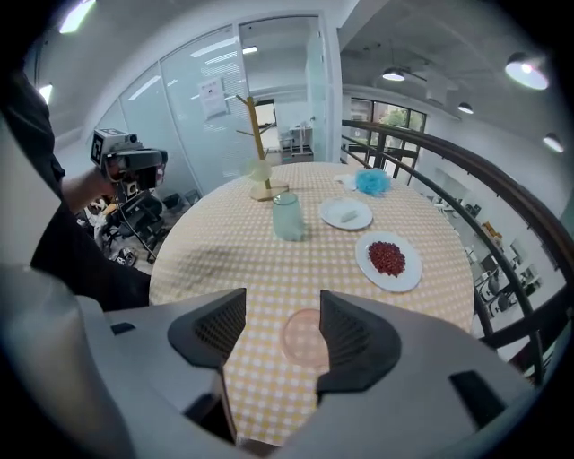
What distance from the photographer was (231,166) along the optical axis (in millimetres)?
1794

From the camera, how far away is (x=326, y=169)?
0.643 m

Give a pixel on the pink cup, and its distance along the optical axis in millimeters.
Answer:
(301,335), 175 millimeters

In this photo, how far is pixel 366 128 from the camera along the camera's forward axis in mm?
1023

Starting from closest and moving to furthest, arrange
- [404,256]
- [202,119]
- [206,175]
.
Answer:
[404,256], [202,119], [206,175]

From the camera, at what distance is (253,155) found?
1688mm

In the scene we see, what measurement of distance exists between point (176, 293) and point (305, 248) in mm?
318

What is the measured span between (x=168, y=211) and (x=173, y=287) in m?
2.675

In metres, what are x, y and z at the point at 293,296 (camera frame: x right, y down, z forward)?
(0.017, 0.127, 0.226)

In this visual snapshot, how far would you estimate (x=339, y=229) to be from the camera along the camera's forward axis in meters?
0.333

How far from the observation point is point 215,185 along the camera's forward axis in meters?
1.988

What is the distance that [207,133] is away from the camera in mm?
1450

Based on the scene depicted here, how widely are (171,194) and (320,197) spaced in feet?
9.014

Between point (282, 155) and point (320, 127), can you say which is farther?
point (282, 155)

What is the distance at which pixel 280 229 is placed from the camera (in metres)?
0.319

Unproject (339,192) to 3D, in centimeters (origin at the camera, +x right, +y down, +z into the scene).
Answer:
(20.1, -12.1, 46.6)

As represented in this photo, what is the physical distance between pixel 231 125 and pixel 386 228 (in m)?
1.912

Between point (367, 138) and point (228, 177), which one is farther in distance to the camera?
point (367, 138)
